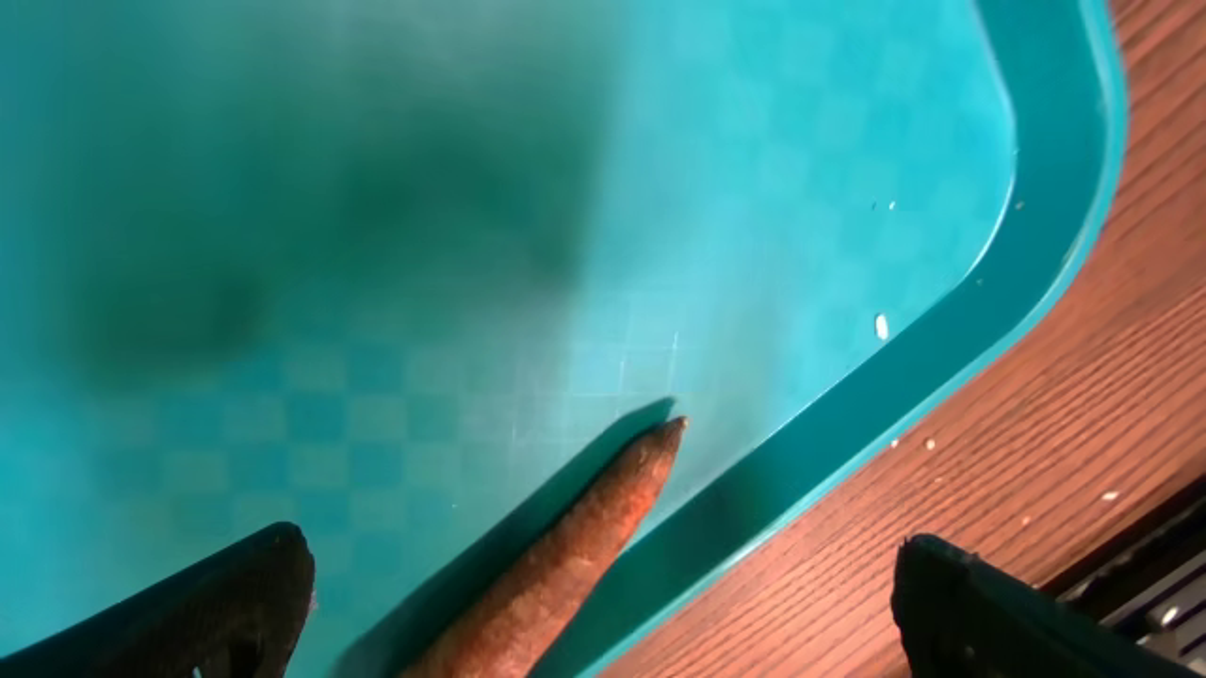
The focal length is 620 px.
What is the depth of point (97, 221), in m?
0.111
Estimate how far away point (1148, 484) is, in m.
0.216
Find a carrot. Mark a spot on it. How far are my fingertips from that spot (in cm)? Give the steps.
Where the fingertips would meet: pixel (598, 557), depth ≈ 9.5 cm
Carrot: pixel (500, 637), depth ≈ 14.5 cm
Ahead = object depth - fingertip depth = 14.5 - 9.5 = 5.0 cm
Right of the fingertips ≈ -2.4 cm
Down from the fingertips ≈ 3.7 cm
Straight-line distance = √(ahead² + right² + down²) = √(5.0² + (-2.4)² + 3.7²) = 6.7 cm
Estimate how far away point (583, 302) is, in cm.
13.9
